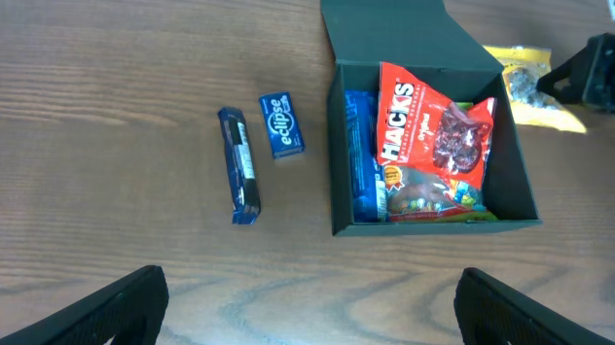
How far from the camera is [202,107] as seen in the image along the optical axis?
40.1cm

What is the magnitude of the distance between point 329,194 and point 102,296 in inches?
12.54

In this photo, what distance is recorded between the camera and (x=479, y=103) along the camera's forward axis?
38.9 centimetres

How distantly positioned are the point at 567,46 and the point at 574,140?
0.173 meters

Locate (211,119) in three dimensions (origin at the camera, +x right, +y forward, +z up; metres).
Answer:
(-0.120, 0.397, 0.067)

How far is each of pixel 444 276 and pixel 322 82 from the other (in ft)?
0.947

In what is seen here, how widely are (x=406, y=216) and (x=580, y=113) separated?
337 millimetres

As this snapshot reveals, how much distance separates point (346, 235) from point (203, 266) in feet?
0.528

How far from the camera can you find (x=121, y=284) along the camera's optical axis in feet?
0.256

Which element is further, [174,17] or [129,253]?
[174,17]

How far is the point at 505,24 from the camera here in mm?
502

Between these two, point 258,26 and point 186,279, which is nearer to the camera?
point 186,279

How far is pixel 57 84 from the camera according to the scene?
0.391 metres

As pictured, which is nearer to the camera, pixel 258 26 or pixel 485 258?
pixel 485 258

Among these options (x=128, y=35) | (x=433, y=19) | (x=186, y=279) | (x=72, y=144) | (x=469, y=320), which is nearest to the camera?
(x=469, y=320)

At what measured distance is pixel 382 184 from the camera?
1.136 ft

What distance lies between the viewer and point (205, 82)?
1.354 ft

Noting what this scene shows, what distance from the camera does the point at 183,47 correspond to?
0.426 meters

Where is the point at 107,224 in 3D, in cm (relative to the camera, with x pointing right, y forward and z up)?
(-21.9, 34.5, -5.8)

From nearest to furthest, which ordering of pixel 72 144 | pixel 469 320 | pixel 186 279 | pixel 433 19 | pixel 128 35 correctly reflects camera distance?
pixel 469 320, pixel 186 279, pixel 72 144, pixel 128 35, pixel 433 19

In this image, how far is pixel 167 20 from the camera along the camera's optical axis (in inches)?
17.22

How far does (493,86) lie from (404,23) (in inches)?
6.10

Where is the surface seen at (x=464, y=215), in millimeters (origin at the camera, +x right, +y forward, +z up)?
(180, 360, -49)
